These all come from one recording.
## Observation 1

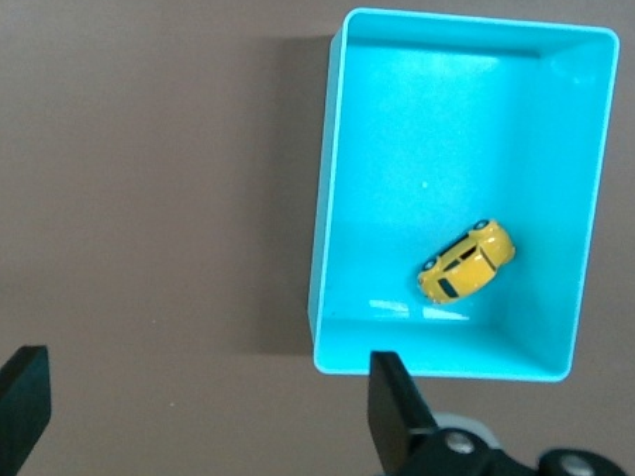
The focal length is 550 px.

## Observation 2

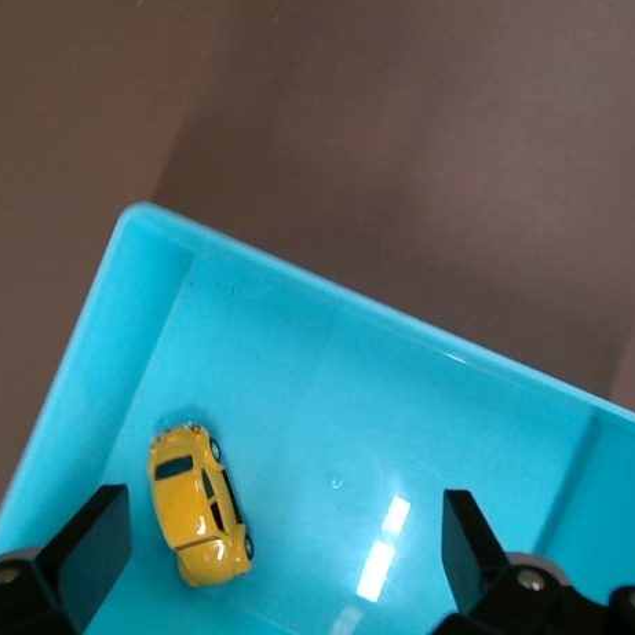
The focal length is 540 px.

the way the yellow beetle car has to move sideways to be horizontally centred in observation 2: right.
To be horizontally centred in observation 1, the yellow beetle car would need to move left.
